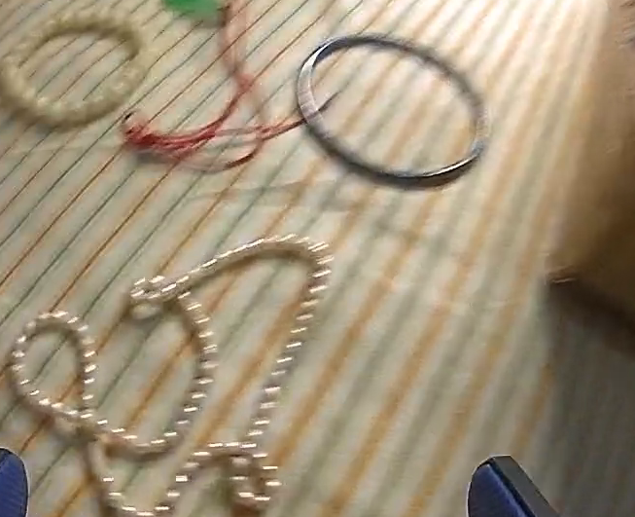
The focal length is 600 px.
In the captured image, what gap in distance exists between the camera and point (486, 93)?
22.3 cm

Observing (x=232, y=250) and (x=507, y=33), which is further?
(x=507, y=33)

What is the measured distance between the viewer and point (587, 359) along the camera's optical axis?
17.4 centimetres

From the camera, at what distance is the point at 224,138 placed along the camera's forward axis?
0.194 m

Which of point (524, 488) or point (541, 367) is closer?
point (524, 488)

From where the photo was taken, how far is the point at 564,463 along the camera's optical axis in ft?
0.513

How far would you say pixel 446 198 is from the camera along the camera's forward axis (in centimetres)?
19.5

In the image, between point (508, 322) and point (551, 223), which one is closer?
point (508, 322)

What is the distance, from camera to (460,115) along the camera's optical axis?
215 millimetres

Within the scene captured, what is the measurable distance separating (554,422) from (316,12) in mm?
178

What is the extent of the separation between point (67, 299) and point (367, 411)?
0.089 meters

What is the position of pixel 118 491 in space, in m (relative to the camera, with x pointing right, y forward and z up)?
(-0.049, 0.137, -0.059)

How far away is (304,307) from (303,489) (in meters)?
0.051

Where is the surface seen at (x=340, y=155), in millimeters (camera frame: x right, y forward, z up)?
(8, 197, 34)

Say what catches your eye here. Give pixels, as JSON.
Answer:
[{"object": "thin pearl necklace", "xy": [160, 380]}]

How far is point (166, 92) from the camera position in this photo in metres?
0.201

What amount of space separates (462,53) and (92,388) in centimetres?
19.0

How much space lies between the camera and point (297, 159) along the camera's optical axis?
19.4cm
